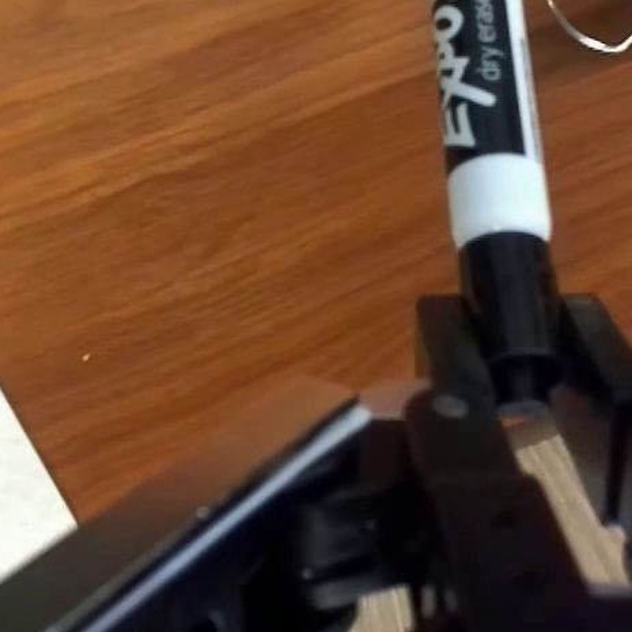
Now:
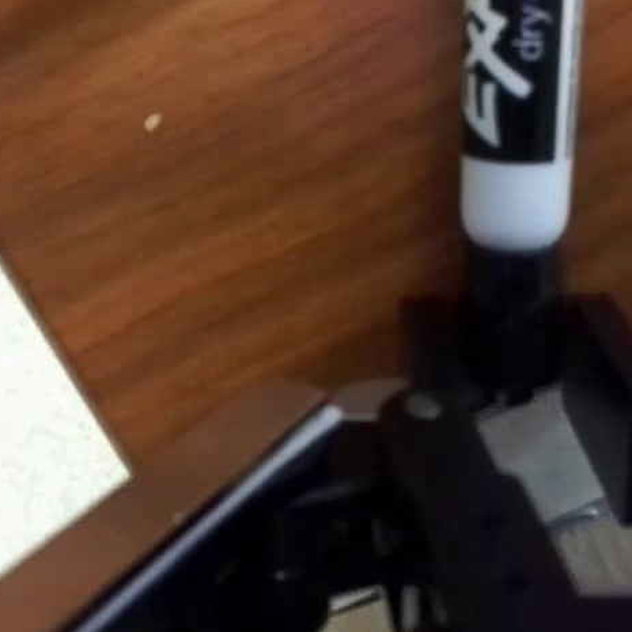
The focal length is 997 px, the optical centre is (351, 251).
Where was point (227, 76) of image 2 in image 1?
[124, 334]
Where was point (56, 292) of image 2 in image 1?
[40, 420]
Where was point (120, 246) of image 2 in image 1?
[71, 401]
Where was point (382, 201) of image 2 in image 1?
[191, 388]
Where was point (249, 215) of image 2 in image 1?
[131, 391]
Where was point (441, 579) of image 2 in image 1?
on the gripper
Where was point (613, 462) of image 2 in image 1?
on the gripper
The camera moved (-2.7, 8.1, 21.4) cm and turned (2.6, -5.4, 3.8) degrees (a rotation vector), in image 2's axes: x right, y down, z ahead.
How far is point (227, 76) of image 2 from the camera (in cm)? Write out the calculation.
Same point in image 1: (124, 334)
Lens distortion: small
Corrected for the turn = (124, 334) rotated by (-2.6, 5.4, -3.8) degrees = (227, 390)
Parallax in y = 390 - 76 = 314 px
Pixels from centre = 390 - 251 = 139 px
Depth = (focal length * move down - pixels from centre * move ahead) / parallax = (997 * 8.1 - 139 * 21.4) / 314 = (8075.7 - 2974.6) / 314 = 5101.1 / 314 = 16.2 cm
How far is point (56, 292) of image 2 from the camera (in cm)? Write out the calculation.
Same point in image 1: (40, 420)
Lens distortion: small
Corrected for the turn = (40, 420) rotated by (-2.6, 5.4, -3.8) degrees = (151, 479)
Parallax in y = 479 - 292 = 187 px
Pixels from centre = 479 - 251 = 228 px
Depth = (focal length * move down - pixels from centre * move ahead) / parallax = (997 * 8.1 - 228 * 21.4) / 187 = (8075.7 - 4879.2) / 187 = 3196.5 / 187 = 17.1 cm
